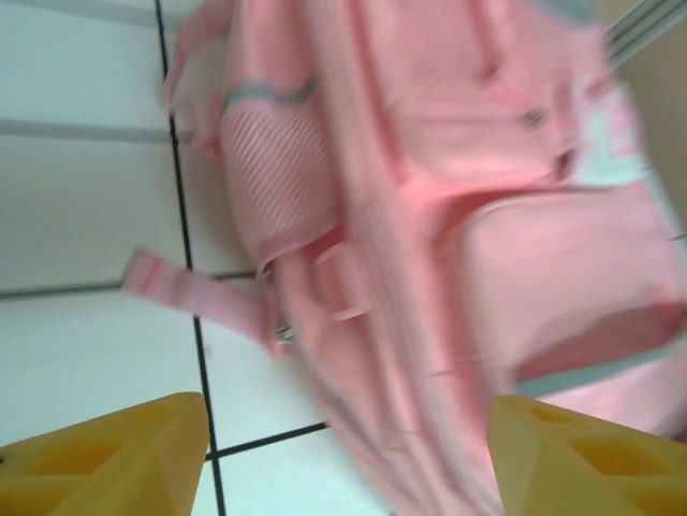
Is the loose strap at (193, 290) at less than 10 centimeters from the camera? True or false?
false

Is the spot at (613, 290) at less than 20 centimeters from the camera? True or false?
false

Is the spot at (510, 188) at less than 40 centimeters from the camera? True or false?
true

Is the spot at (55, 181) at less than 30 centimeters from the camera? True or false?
true

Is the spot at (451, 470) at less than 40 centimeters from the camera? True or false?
true

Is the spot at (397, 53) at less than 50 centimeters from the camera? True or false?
true

